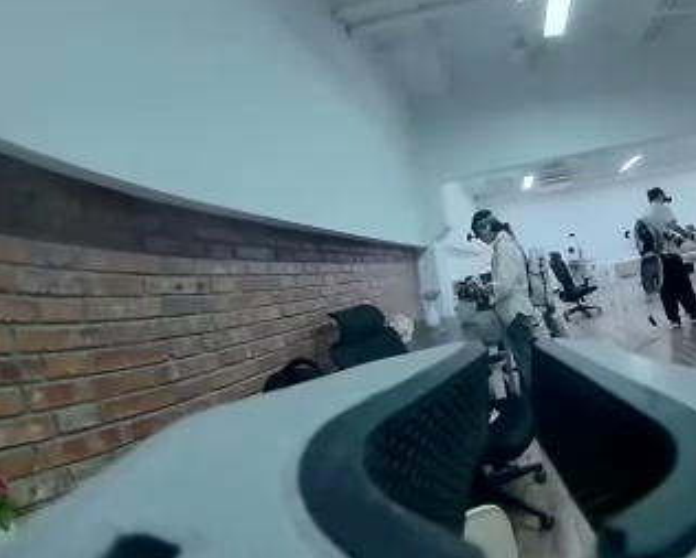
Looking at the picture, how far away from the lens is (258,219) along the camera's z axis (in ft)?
4.128

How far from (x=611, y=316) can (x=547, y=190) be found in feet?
6.757

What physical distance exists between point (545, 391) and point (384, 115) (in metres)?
2.689

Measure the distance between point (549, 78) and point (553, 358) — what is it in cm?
374.7

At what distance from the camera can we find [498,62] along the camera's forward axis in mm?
2645

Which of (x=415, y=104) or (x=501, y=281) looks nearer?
(x=501, y=281)

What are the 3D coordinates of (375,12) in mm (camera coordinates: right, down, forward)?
(34, -1581, 1656)

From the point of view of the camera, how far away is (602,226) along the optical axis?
371.6cm

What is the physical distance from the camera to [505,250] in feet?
6.588

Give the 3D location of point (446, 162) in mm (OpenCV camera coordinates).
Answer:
(954, -1185, 3192)

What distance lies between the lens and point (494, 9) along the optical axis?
184.7 centimetres

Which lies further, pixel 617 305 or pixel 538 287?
pixel 617 305

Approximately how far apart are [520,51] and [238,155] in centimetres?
296.6

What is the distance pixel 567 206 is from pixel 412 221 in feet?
8.908

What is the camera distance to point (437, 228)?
324.1 centimetres

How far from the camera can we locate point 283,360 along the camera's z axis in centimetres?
145.1

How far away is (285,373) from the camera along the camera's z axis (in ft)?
4.068

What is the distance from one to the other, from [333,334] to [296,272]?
0.400 metres

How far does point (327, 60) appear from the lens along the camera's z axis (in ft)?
5.386

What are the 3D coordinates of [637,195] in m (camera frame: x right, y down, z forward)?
(3.969, -0.983, 3.359)

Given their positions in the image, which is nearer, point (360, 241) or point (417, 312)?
point (360, 241)
